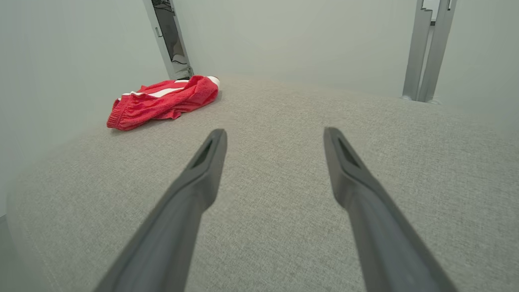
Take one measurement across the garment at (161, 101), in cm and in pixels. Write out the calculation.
Actual span ≈ 19.2 cm
Endpoints: (110, 113), (218, 88)
Apparent span = √((218 − 110)² + (113 − 88)²) = 111 px
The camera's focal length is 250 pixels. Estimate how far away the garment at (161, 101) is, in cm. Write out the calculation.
Distance from the camera = focal length × actual span ÷ apparent span = 250 × 19.2 ÷ 111 = 43.2 cm
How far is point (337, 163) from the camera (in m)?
0.088
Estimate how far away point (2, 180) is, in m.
0.689
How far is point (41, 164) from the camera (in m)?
0.412
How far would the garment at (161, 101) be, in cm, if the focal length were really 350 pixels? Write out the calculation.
Distance from the camera = focal length × actual span ÷ apparent span = 350 × 19.2 ÷ 111 = 60.5 cm
